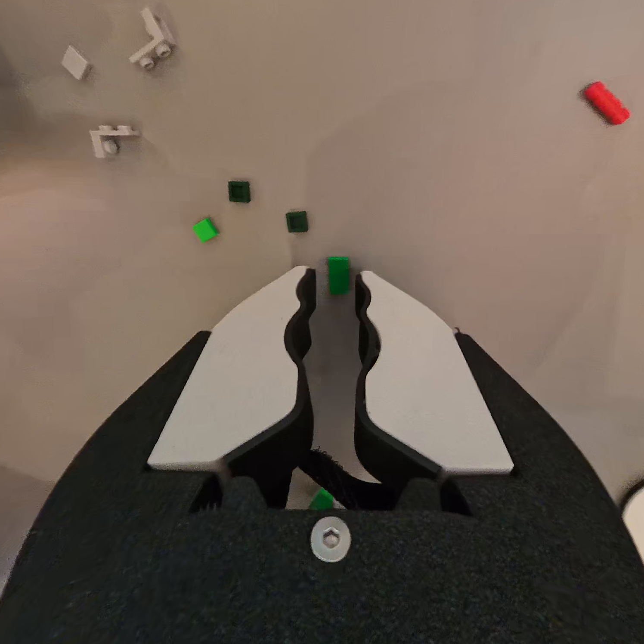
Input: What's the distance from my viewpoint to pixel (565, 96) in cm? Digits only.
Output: 10.5
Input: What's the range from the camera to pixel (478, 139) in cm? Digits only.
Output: 11.5
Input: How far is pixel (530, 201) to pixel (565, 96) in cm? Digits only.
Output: 3.3
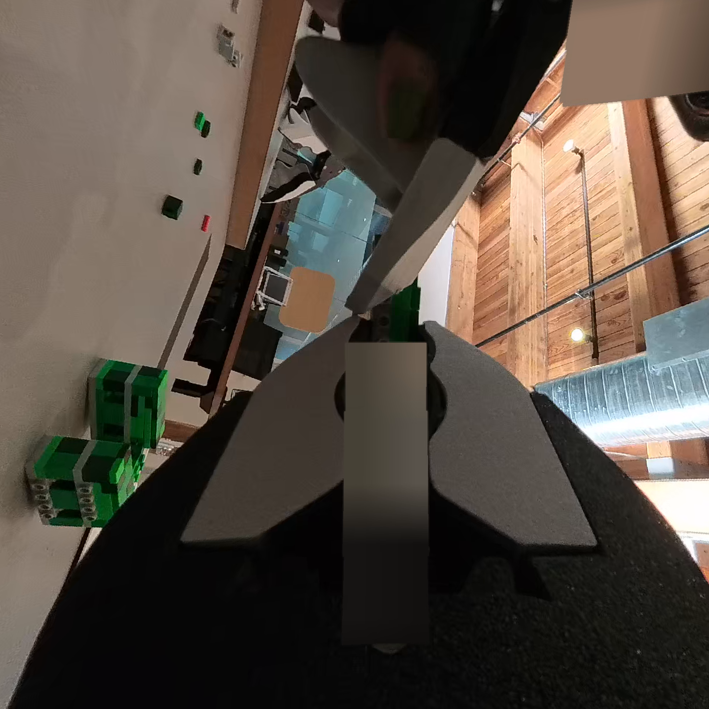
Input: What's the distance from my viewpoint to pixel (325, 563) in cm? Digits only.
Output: 7.3
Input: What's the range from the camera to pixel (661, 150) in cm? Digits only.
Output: 302.5
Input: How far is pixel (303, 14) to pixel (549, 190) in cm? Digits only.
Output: 484.2
